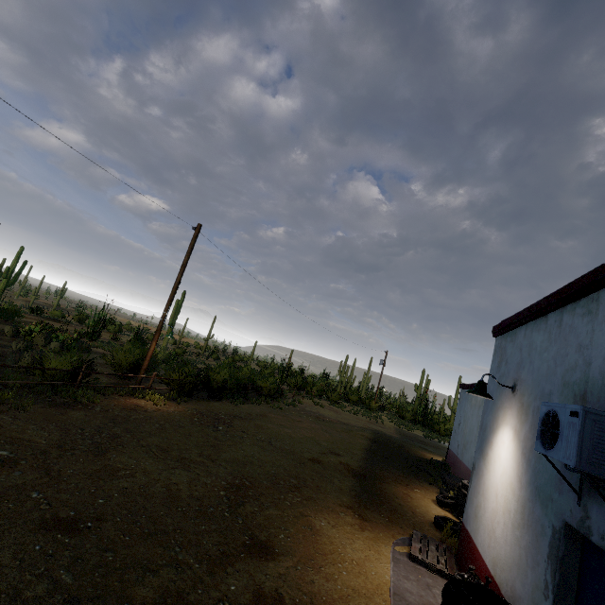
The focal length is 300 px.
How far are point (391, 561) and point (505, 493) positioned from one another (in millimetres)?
2446

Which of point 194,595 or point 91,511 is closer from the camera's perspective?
point 194,595

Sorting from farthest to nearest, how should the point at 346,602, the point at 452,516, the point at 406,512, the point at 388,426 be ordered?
the point at 388,426
the point at 452,516
the point at 406,512
the point at 346,602

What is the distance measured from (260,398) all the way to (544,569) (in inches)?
706

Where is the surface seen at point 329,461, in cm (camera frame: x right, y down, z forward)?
(91, 541, 1027)

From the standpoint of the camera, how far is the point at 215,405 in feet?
47.8

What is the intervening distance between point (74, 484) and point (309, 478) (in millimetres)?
5364

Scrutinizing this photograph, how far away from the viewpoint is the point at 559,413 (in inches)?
120

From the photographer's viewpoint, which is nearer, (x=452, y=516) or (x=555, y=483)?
(x=555, y=483)

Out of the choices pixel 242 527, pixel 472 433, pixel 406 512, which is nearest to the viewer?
pixel 242 527

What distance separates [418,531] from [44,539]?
686 cm

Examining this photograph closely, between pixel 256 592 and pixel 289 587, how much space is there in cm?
52

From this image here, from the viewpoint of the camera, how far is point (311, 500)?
22.9 ft

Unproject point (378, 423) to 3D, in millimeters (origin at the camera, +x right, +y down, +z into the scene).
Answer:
(7445, 11791, 29594)

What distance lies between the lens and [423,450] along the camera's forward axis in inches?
736

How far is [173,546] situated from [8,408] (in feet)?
21.2

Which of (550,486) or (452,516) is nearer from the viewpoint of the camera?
(550,486)

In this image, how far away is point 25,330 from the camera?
754 inches

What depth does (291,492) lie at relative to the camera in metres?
7.04

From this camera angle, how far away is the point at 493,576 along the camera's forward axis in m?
4.48

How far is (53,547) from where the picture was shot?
144 inches

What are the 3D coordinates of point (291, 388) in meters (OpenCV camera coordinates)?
(-1.16, 9.09, 32.16)

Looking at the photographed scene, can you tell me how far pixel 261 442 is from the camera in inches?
397
